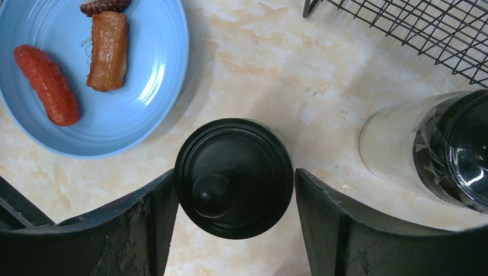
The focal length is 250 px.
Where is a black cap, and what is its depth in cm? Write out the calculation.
Location: (234, 167)
Edge pixels: (233, 118), (233, 238)
Size in the image = 238 - 118 = 120 px
Real size ≈ 5.9 cm
Depth = focal length · real size / size in the image = 250 · 5.9 / 120 = 12.3 cm
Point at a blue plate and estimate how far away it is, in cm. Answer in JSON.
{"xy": [124, 112], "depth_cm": 24.4}
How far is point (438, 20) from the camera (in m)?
0.206
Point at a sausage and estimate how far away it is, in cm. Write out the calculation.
Location: (41, 70)
Edge pixels: (26, 45), (72, 124)
Size in the image = √((72 - 26)² + (124 - 45)²) = 91 px
Real size ≈ 8.8 cm
Depth = focal length · real size / size in the image = 250 · 8.8 / 91 = 24.2 cm
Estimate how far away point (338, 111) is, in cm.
22.0
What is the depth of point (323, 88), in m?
0.222
